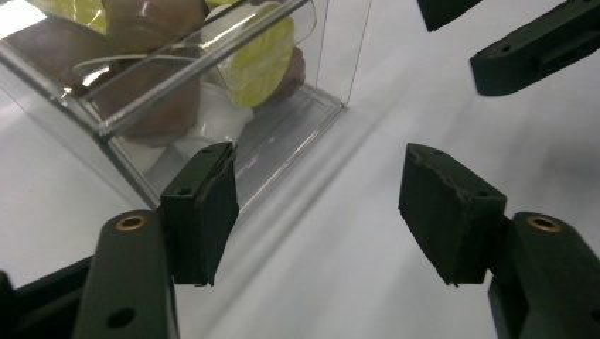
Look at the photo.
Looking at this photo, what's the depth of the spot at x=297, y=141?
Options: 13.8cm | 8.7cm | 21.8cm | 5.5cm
21.8cm
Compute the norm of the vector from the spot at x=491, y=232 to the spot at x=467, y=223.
0.7cm
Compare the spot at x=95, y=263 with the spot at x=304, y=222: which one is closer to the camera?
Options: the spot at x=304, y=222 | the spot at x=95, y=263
the spot at x=95, y=263
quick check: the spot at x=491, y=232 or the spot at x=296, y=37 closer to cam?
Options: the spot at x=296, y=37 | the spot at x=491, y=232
the spot at x=491, y=232
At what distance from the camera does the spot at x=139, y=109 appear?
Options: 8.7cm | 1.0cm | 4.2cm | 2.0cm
8.7cm
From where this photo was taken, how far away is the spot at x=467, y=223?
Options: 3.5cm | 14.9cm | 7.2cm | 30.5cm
7.2cm
